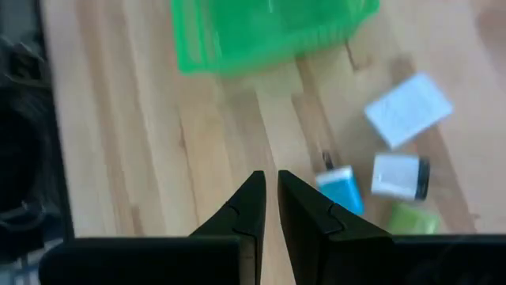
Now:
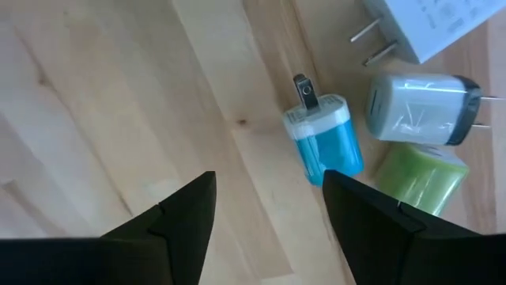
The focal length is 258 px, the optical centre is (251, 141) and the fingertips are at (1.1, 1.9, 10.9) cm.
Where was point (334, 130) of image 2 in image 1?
[343, 182]
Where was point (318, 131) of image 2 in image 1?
[332, 180]
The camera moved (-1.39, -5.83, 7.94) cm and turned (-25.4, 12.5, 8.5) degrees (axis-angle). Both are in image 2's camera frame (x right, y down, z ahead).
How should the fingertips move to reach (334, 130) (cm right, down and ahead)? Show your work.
Match in image 1: (343, 182)
Lens distortion: small
With the camera's turn undone = (343, 182) rotated by (25.4, -12.5, -8.5) degrees = (281, 56)
Parallax in y = 56 - 130 = -74 px
Pixels from centre = 56 - 141 = -85 px
Depth = (focal length * move down - pixels from centre * move ahead) / parallax = (258 * (-5.83) - (-85) * 7.94) / (-74) = (-1504.14 - (-674.9)) / (-74) = -829.24 / (-74) = 11.2 cm
Right of the camera = (x - centre x) * depth / focal length = (334 - 251) * 11.2 / 258 = 3.6 cm
Down from the camera = (y - centre y) * depth / focal length = (130 - 141) * 11.2 / 258 = -0.5 cm
From the fingertips = (right, down, depth) - fingertips = (3.6, -0.5, 11.2) - (1.1, 1.9, 10.9) = (2.5, -2.4, 0.3) cm
Would the fingertips close on that exact spot? no
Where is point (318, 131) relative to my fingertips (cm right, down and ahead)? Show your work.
Match in image 1: (332, 180)
Lens distortion: small
With the camera's turn undone = (332, 180) rotated by (25.4, -12.5, -8.5) degrees = (271, 55)
Parallax in y = 55 - 131 = -76 px
Pixels from centre = 55 - 141 = -86 px
Depth = (focal length * move down - pixels from centre * move ahead) / parallax = (258 * (-5.83) - (-86) * 7.94) / (-76) = (-1504.14 - (-682.84)) / (-76) = -821.3 / (-76) = 10.8 cm
Right of the camera = (x - centre x) * depth / focal length = (318 - 251) * 10.8 / 258 = 2.8 cm
Down from the camera = (y - centre y) * depth / focal length = (131 - 141) * 10.8 / 258 = -0.4 cm
From the fingertips = (right, down, depth) - fingertips = (2.8, -0.4, 10.8) - (1.1, 1.9, 10.9) = (1.7, -2.3, -0.1) cm
Would the fingertips close on that exact spot? no
